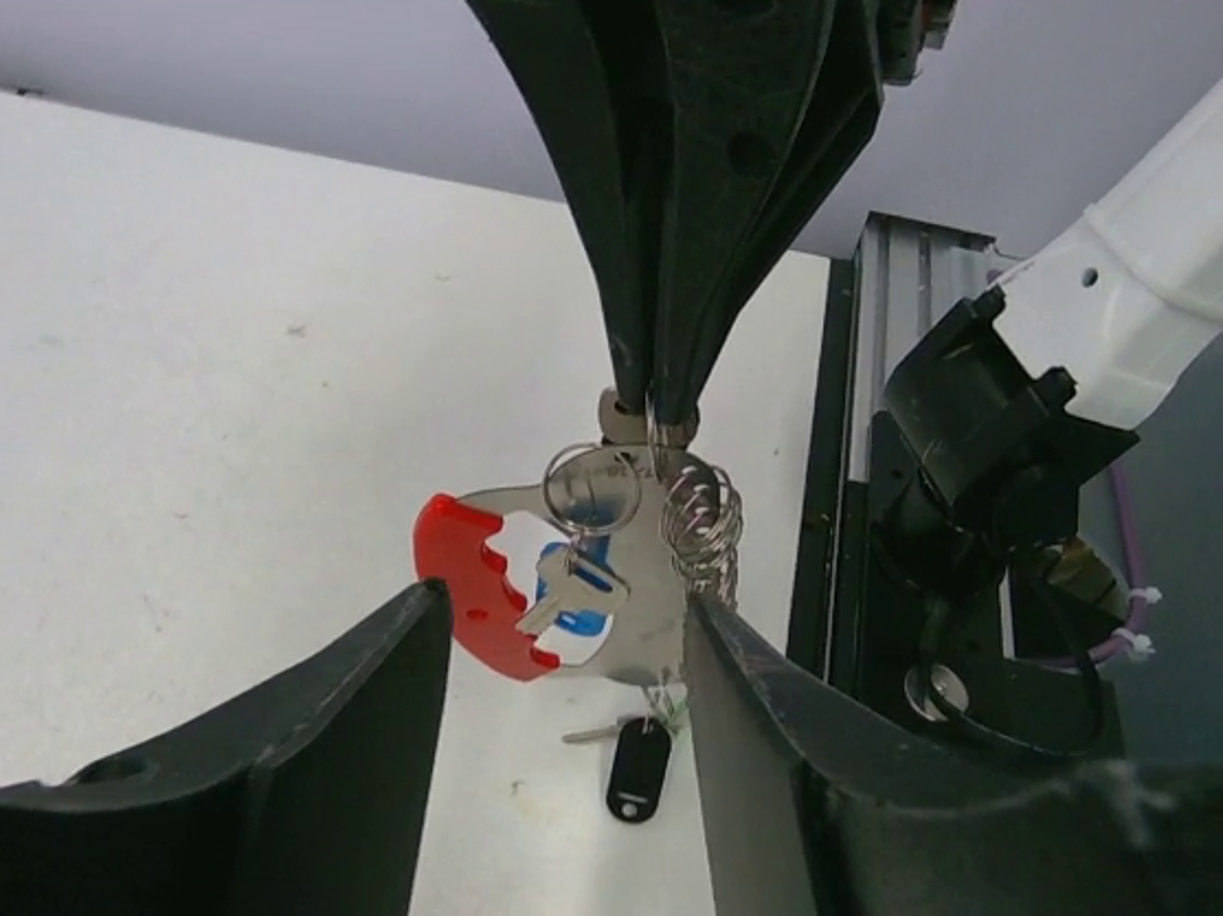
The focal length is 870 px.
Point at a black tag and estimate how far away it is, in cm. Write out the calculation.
Pixel: (646, 743)
Edges: (627, 822), (650, 719)
Size in the image = √((650 − 627)² + (822 − 719)²) = 106 px
True size ≈ 4.5 cm
Distance = focal length × true size ÷ size in the image = 870 × 4.5 ÷ 106 = 36.9 cm
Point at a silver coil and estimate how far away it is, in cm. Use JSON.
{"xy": [699, 528], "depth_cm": 21.1}
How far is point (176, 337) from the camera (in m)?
0.52
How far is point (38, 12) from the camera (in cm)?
66.1
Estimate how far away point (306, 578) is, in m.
0.42
